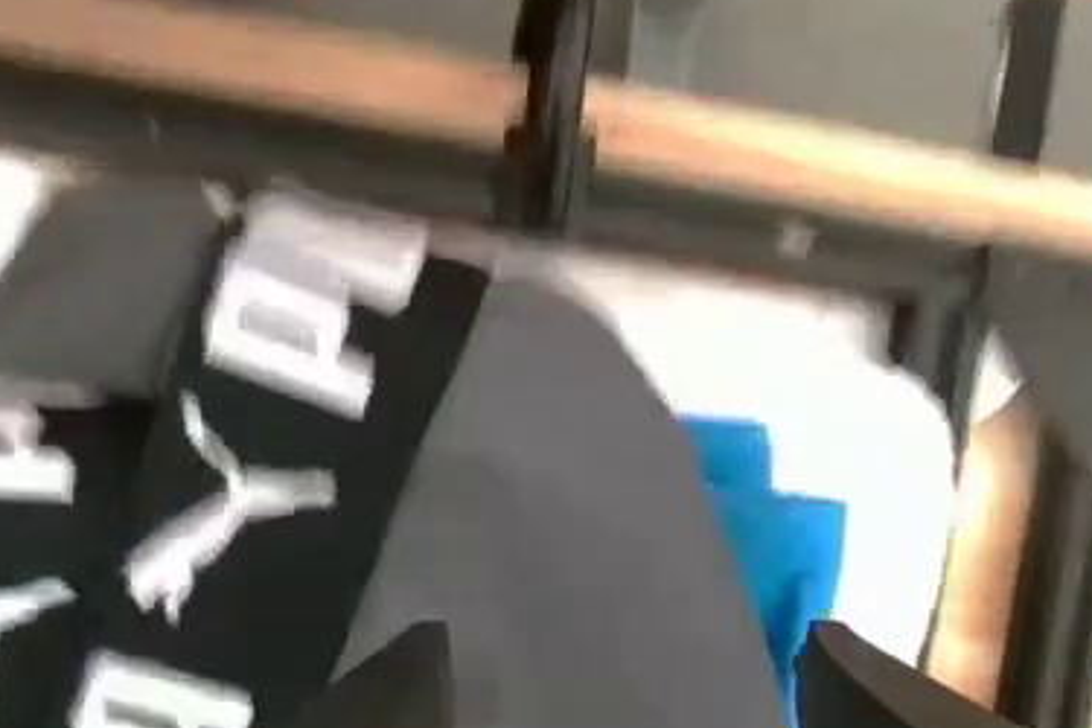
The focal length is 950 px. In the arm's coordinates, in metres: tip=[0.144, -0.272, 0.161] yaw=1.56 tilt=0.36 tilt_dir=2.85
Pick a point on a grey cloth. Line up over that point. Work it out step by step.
Grey cloth: pixel (621, 639)
Spot straight below the gripper: (545, 599)
Offset right in the picture ≈ 0.015 m
Offset up in the picture ≈ -0.008 m
Picture right, in the arm's axes = (cos(yaw), sin(yaw)) = (cos(1.56), sin(1.56)) = (0.011, 1.000)
Picture up, in the arm's axes = (-sin(yaw), cos(yaw)) = (-1.000, 0.011)
Move = offset right × picture right + offset up × picture up = 0.015 × (0.011, 1.000) + (-0.008) × (-1.000, 0.011) = (0.008, 0.015) m
Target = tip + move = (0.144, -0.272) + (0.008, 0.015) = (0.152, -0.257) m
Distance to move = √(0.008² + 0.015²) = 0.017 m
Lined up before moving (within 0.02 m)? 0.017 < 0.02, so yes
